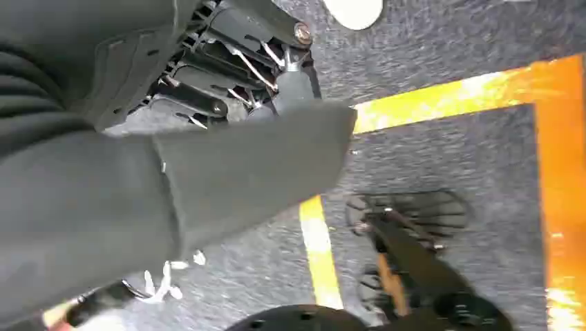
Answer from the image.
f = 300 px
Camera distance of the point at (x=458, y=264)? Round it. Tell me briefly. The distance between the lens and the point at (x=458, y=264) is 70 centimeters.
